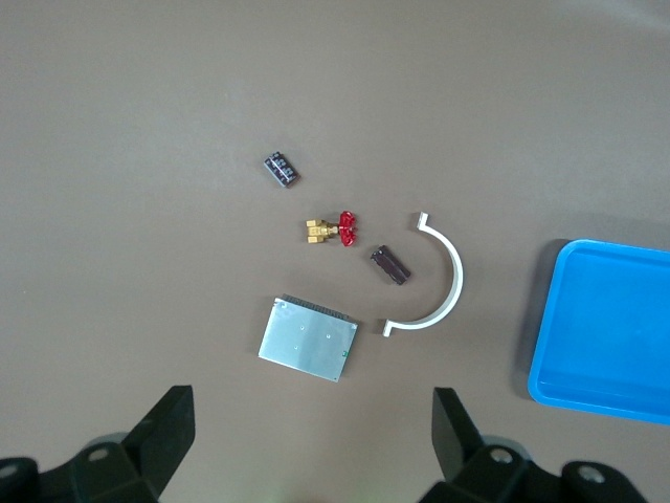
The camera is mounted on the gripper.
Prompt: What depth does the camera see the surface at [573, 171] at? [cm]
Response: 60.9 centimetres

Prompt: I'd like the distance from the camera to the surface at [91, 39]. [cm]
Response: 60.3 centimetres

Prompt: Guess how far the surface at [533, 125] is from the lens. [cm]
Response: 60.1 centimetres

Prompt: How far does the surface at [573, 171] sit from the surface at [91, 39]? [cm]
Response: 75.1 centimetres

Prompt: Checking: how far is the surface at [646, 372] from the surface at [533, 125]? [cm]
Response: 43.3 centimetres

Prompt: Looking at this photo, what's the depth of the surface at [466, 283]? [cm]
Response: 63.7 centimetres

Prompt: So how far away from us is the surface at [646, 372] in this picture? [cm]
Response: 64.3 centimetres

Prompt: Estimate depth: the surface at [258, 241]. [cm]
Response: 63.8 centimetres

